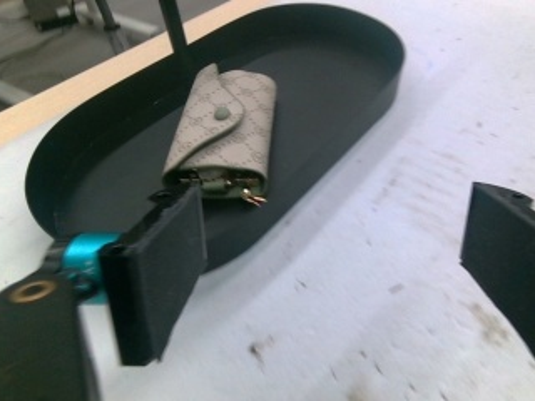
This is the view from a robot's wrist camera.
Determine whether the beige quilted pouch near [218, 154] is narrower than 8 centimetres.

Yes

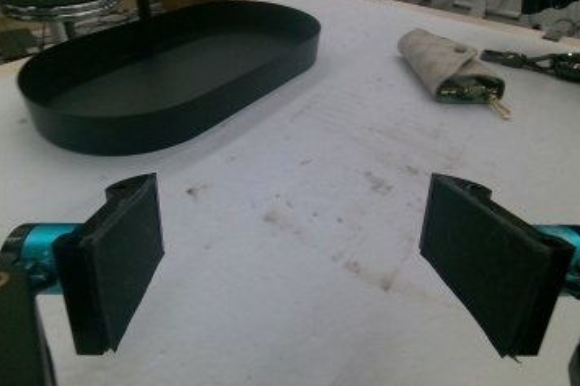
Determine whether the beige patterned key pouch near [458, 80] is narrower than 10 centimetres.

Yes

